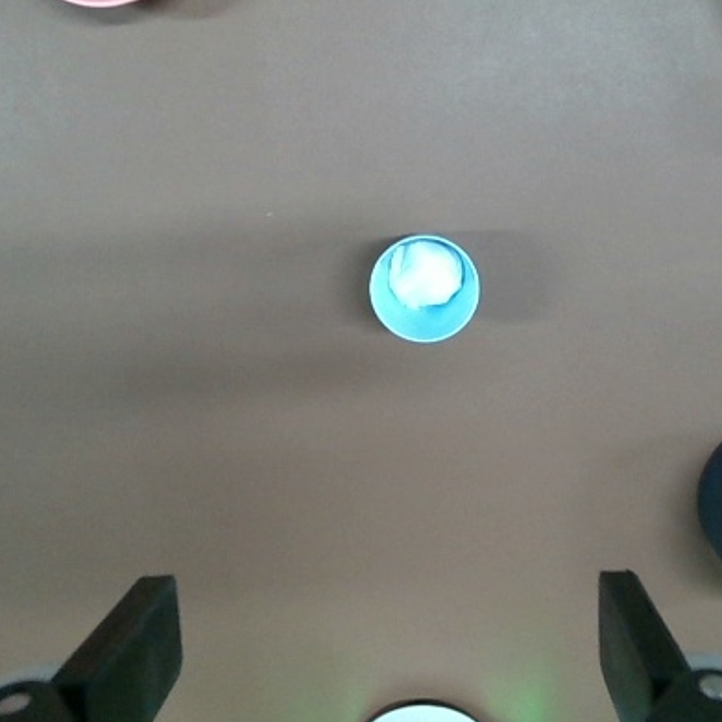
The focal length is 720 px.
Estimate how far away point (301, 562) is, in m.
0.650
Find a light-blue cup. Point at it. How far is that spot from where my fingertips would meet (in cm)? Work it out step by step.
Where the fingertips would meet: at (391, 582), depth ≈ 16.4 cm
Light-blue cup: at (431, 324), depth ≈ 53.8 cm
Ahead = object depth - fingertip depth = 53.8 - 16.4 = 37.4 cm
Right of the fingertips ≈ 0.5 cm
Down from the fingertips ≈ -5.8 cm
Straight-line distance = √(ahead² + right² + down²) = √(37.4² + 0.5² + (-5.8)²) = 37.9 cm
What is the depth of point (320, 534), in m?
0.643
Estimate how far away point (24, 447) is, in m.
0.616
